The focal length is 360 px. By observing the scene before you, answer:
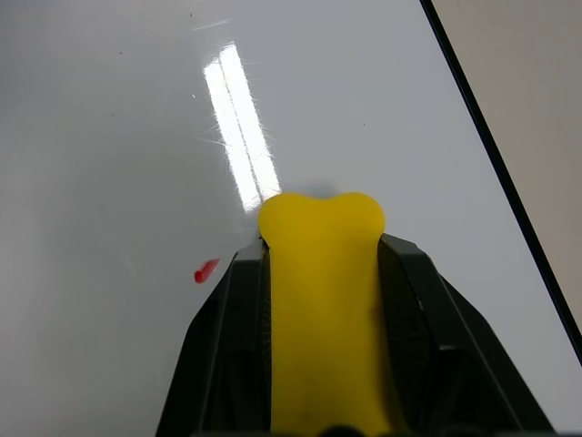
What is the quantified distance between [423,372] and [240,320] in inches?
1.36

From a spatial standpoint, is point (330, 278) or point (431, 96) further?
point (431, 96)

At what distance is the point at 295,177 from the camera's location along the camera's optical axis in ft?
0.377

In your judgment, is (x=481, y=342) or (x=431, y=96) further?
(x=431, y=96)

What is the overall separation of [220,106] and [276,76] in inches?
0.86

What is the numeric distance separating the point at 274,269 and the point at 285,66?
7.2 centimetres

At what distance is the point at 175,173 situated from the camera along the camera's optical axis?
0.110 metres

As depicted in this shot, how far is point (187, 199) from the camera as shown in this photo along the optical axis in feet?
0.358

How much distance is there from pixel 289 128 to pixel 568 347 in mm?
109

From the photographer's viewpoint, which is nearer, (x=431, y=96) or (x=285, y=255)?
(x=285, y=255)

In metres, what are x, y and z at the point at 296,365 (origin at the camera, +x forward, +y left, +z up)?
(0.080, -0.002, -0.033)

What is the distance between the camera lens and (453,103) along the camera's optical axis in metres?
0.122

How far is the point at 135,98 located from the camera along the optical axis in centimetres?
11.4

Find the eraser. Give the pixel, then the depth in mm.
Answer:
(323, 301), 85 mm

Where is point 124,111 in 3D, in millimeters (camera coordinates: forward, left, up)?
(113, 51, 34)

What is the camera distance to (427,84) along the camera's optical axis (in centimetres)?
12.3

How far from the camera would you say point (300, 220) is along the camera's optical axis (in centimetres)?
9.2

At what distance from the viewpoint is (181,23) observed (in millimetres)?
119
